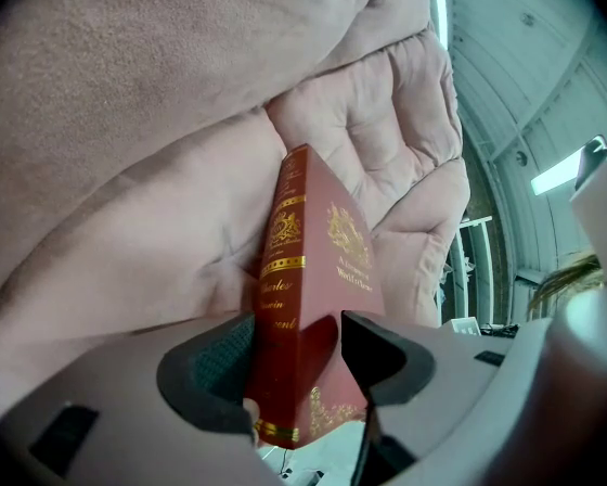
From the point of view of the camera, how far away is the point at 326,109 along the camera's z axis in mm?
212

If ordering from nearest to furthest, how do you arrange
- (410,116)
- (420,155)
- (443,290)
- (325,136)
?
(325,136) < (410,116) < (420,155) < (443,290)

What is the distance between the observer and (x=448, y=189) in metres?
0.354

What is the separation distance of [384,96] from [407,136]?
0.401ft

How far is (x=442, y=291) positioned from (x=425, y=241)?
2.465 m

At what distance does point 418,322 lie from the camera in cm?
23.7

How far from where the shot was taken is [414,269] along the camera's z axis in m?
0.298

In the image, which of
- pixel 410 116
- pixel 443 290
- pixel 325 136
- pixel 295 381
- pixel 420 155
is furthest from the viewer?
pixel 443 290

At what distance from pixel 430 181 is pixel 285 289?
19.25 inches

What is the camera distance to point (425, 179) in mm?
373

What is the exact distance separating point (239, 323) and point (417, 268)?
0.347 m

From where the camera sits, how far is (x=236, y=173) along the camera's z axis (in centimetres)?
11.9

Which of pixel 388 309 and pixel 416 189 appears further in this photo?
pixel 416 189

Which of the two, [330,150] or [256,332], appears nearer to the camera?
[256,332]

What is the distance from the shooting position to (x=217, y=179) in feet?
0.334

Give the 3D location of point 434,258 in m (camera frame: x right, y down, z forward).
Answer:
(0.294, 0.040, 0.318)

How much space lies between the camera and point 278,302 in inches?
3.59

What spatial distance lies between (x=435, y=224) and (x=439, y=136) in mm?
220

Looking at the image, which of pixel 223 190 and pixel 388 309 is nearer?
pixel 223 190

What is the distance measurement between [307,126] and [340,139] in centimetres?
8.0

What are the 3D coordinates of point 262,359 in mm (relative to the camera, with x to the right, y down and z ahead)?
(-22, 64, 79)

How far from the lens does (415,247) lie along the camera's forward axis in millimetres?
328

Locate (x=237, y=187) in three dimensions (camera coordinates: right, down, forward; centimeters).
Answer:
(-5.2, -4.4, 12.0)
